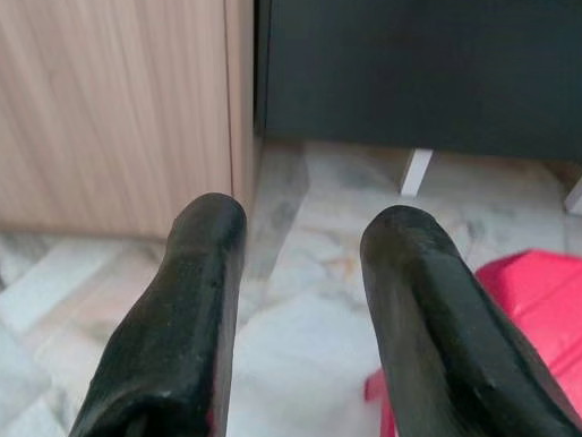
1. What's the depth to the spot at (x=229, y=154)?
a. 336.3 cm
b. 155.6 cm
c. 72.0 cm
c
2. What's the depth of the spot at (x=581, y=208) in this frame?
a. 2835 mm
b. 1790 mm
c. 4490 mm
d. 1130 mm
d
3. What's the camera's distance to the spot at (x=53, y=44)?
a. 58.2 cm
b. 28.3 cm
a
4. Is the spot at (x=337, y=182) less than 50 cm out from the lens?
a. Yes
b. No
b
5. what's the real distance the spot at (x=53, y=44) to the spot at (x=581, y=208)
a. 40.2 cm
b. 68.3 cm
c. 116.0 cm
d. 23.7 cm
c
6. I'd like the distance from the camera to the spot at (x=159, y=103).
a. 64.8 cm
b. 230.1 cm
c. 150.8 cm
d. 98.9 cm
a
